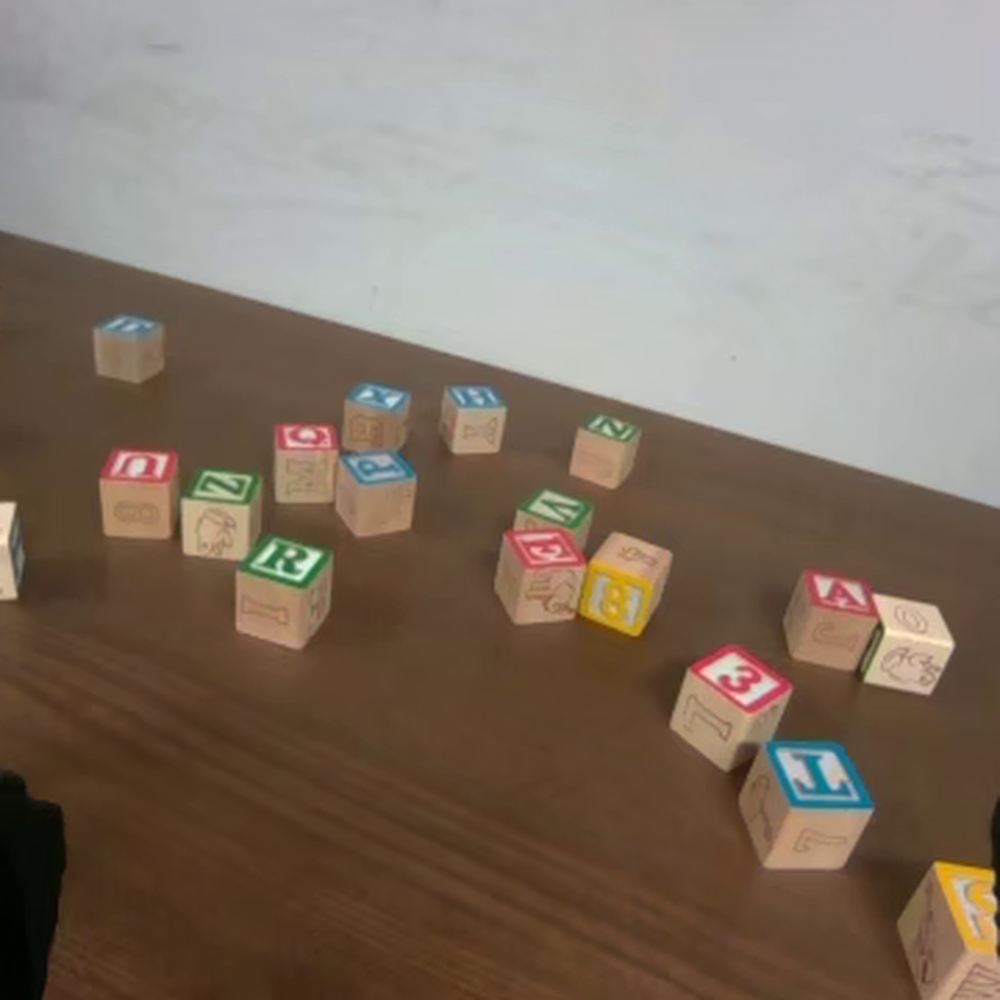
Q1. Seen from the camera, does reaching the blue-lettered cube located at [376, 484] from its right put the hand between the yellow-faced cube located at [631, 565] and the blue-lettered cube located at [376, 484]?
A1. Yes

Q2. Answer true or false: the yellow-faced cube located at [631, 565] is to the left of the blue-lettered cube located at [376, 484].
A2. False

